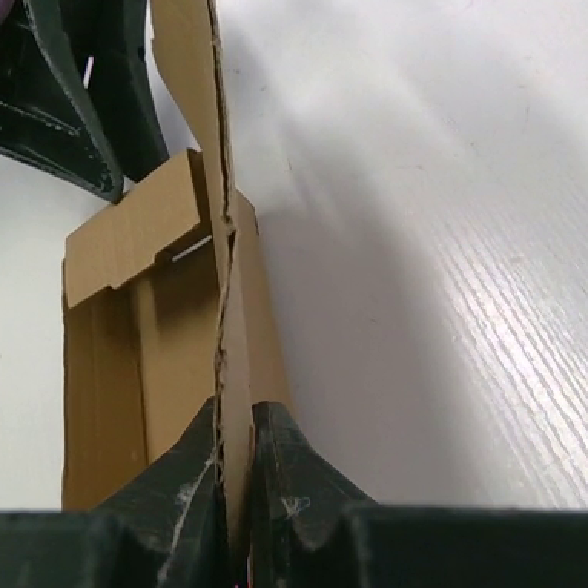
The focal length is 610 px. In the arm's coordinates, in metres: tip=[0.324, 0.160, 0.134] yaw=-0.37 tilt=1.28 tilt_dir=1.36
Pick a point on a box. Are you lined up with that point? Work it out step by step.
Box: pixel (169, 315)
Going straight down, the gripper lands at: (391, 478)
Offset right in the picture ≈ -0.112 m
Offset up in the picture ≈ 0.094 m
Picture right, in the arm's axes = (cos(yaw), sin(yaw)) = (cos(-0.37), sin(-0.37)) = (0.932, -0.362)
Picture up, in the arm's axes = (-sin(yaw), cos(yaw)) = (0.362, 0.932)
Move = offset right · picture right + offset up · picture up = -0.112 · (0.932, -0.362) + 0.094 · (0.362, 0.932) = (-0.070, 0.128) m
Target = tip + move = (0.324, 0.160) + (-0.070, 0.128) = (0.254, 0.288) m
Distance to move = √((-0.070)² + 0.128²) = 0.146 m
Lined up (within 0.02 m)? 0.146 ≥ 0.02, so no
